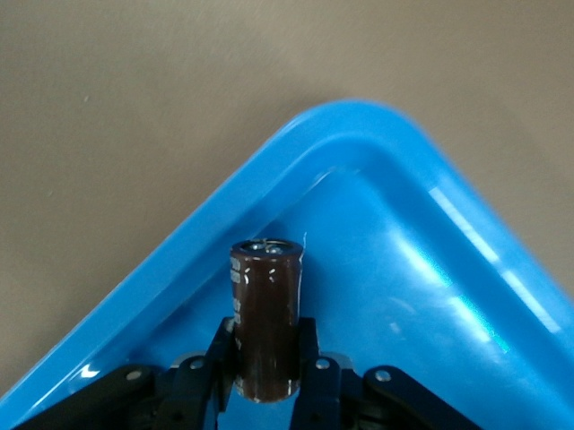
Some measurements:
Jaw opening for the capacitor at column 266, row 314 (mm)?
~25 millimetres
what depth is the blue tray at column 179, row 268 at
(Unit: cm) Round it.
~14 centimetres
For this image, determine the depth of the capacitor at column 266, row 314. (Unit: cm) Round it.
~13 centimetres
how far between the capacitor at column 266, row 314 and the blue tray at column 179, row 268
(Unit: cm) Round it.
~4 centimetres
